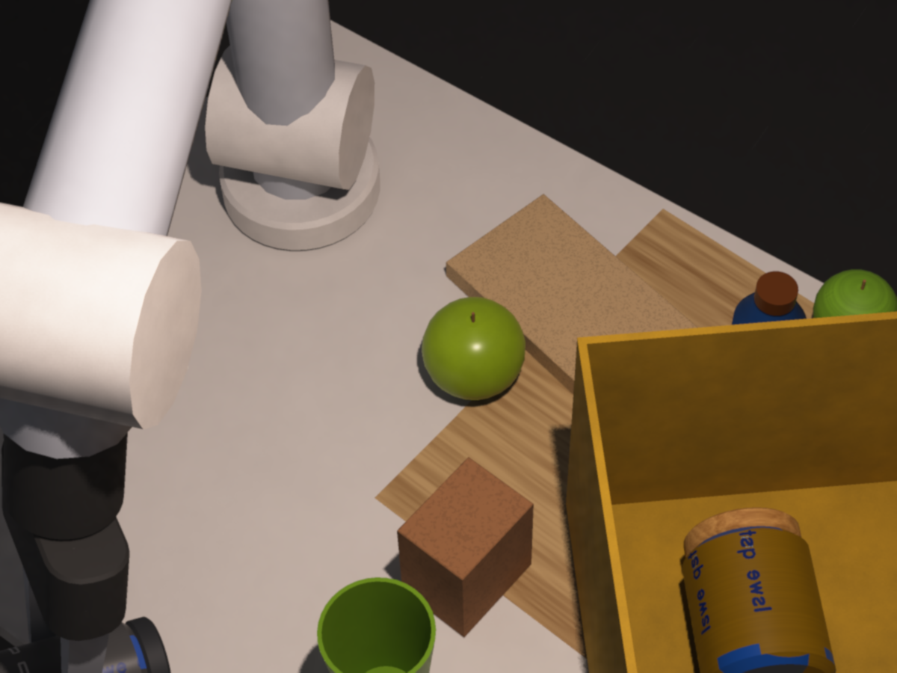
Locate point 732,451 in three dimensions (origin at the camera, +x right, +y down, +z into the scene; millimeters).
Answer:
(202, 82, 1287)

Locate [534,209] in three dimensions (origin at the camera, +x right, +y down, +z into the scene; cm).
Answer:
(7.0, -10.3, 147.3)

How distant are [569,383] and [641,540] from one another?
0.141 m

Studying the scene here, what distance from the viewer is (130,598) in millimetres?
1306

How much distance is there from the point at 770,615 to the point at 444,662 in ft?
0.773

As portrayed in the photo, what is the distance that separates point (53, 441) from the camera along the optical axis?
0.952 metres

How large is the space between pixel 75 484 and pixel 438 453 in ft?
1.415

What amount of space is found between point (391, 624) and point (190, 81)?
42.0cm

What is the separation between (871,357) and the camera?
3.936ft

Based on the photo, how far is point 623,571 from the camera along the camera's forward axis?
1306 mm

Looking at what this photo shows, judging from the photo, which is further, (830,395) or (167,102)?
(830,395)

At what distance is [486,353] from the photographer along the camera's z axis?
1341 millimetres

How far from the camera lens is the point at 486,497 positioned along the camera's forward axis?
1.242m

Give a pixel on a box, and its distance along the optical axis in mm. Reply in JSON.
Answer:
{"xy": [466, 545], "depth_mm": 1221}

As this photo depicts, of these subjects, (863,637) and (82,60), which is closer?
(82,60)

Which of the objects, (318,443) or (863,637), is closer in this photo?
(863,637)

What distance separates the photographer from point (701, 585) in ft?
4.015

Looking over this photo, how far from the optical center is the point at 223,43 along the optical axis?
107.65 inches
